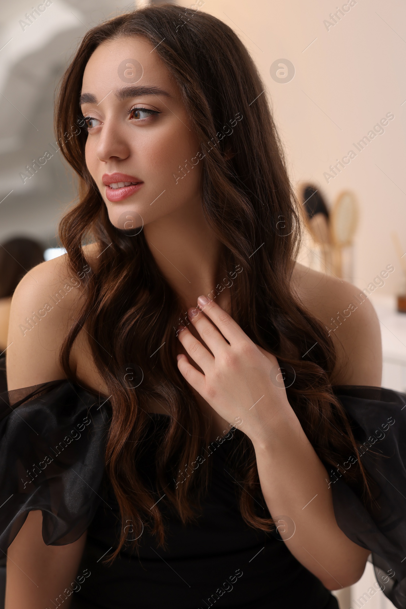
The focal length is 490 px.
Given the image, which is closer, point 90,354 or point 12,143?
point 90,354

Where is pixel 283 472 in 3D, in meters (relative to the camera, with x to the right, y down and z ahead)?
(0.11, 0.23, 0.68)

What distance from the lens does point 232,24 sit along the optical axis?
161 centimetres

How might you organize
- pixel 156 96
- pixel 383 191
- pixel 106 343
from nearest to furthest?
pixel 156 96 → pixel 106 343 → pixel 383 191

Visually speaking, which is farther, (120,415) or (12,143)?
(12,143)

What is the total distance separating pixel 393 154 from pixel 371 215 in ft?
0.69

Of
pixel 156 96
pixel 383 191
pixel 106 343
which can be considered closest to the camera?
pixel 156 96

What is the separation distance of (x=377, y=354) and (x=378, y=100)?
42.1 inches

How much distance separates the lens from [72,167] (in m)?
0.82

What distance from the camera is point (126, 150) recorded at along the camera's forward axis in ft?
2.13

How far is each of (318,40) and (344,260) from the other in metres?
0.74

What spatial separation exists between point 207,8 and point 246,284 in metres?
1.27

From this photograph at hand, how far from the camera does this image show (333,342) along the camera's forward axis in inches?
33.4

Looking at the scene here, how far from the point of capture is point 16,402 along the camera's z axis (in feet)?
2.25

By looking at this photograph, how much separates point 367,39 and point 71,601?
66.3 inches

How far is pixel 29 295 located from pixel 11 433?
0.67ft

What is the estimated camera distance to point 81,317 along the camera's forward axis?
0.75 m

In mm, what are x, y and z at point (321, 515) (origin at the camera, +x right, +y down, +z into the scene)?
(173, 307, 710)

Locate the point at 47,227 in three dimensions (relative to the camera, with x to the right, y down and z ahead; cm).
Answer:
(-60, -29, 186)

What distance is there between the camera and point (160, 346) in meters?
0.78

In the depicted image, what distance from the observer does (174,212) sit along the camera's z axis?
29.9 inches

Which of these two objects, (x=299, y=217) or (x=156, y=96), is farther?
(x=299, y=217)

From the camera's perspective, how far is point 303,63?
1670 millimetres
